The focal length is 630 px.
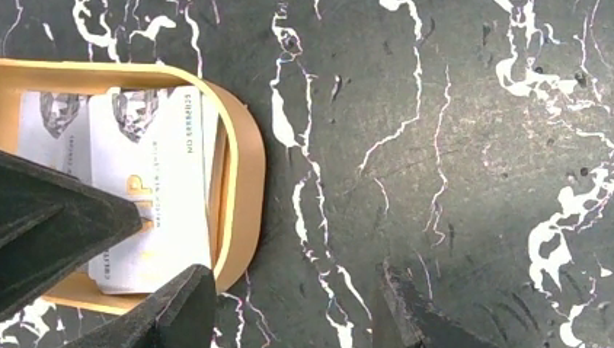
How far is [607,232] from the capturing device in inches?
9.56

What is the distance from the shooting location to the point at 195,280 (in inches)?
5.13

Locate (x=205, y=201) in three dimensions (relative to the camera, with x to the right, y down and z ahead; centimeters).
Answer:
(-4.2, 1.2, 26.3)

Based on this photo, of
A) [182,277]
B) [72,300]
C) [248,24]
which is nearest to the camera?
[182,277]

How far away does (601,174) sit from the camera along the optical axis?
24.4cm

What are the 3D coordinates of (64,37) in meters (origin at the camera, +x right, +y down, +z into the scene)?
(-0.120, -0.068, 0.318)

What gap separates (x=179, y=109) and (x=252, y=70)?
0.041m

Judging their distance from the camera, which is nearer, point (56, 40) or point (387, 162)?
point (387, 162)

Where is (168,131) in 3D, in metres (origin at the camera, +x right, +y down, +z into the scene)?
(-0.058, -0.018, 0.268)

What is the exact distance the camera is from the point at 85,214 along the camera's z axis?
0.787ft

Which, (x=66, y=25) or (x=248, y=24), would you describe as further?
(x=66, y=25)

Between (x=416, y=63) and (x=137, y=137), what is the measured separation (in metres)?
0.123

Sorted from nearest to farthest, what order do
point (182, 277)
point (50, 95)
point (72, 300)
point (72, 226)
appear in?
point (182, 277)
point (72, 226)
point (72, 300)
point (50, 95)

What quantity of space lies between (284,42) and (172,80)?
0.173 ft

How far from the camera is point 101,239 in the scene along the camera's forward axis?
0.246 meters

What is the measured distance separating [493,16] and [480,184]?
68 millimetres

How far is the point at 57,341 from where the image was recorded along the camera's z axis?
0.315 meters

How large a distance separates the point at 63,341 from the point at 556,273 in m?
0.236

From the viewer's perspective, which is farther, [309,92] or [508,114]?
[309,92]

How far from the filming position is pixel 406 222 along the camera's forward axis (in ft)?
0.872

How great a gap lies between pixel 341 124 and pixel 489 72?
6.5cm

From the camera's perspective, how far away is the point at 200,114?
0.265 meters

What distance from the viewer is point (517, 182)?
25.3 centimetres
